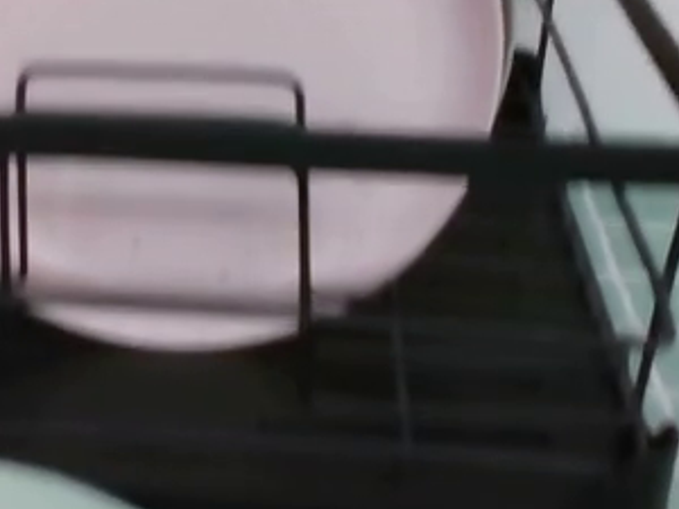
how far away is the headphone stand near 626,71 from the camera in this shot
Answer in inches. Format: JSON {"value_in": null}
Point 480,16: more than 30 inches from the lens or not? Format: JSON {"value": false}
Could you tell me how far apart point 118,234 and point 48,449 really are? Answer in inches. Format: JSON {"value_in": 2.6}
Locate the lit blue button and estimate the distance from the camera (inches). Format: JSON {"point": null, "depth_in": null}
